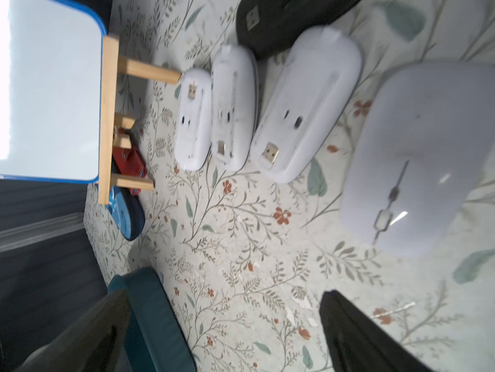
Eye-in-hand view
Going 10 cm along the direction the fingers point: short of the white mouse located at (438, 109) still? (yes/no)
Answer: No.
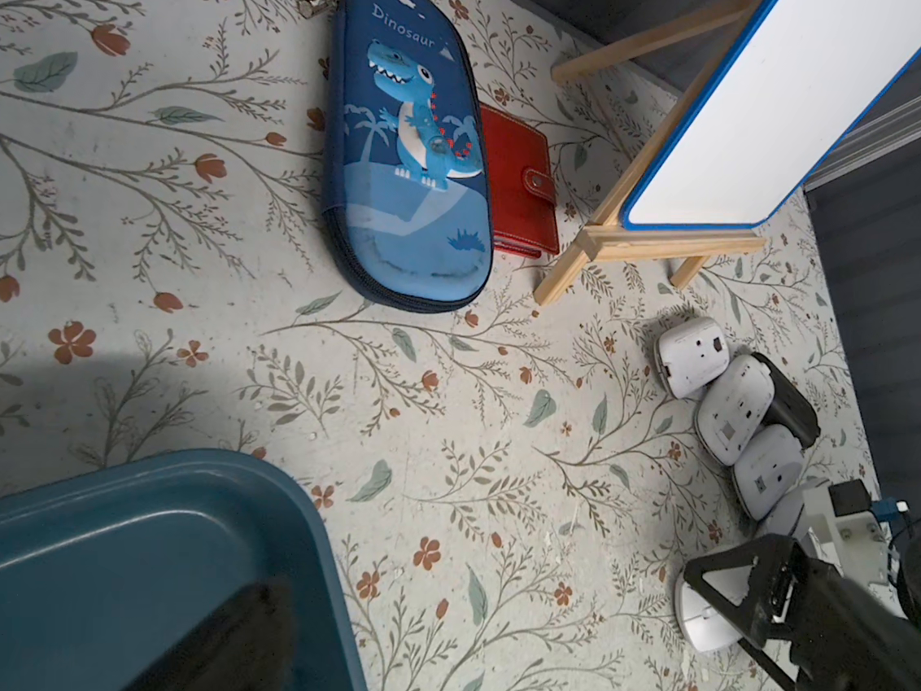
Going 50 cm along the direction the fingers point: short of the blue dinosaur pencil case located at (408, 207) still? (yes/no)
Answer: No.
